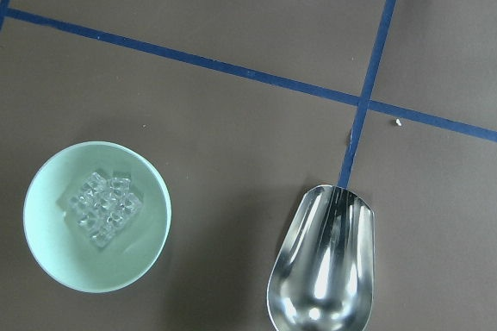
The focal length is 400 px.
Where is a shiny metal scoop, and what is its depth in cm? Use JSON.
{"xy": [320, 285], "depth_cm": 37.6}
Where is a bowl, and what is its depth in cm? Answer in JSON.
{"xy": [64, 251], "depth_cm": 38.8}
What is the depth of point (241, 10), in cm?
41.9
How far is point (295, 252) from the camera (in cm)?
37.9
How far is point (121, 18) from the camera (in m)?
0.42
